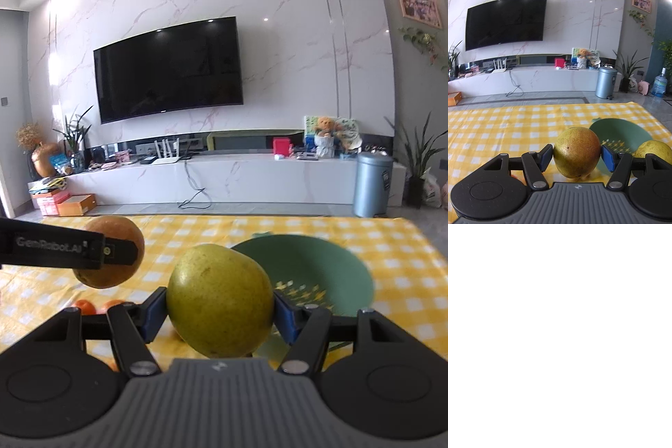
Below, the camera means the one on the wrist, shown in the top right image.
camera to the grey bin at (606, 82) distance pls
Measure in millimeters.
1612 millimeters

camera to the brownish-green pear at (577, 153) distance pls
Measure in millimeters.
126 millimeters

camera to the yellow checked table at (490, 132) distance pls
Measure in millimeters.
390 millimeters

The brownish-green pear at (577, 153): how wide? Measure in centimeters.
5.3 centimeters

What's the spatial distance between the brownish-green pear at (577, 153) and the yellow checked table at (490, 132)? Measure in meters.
0.411 meters

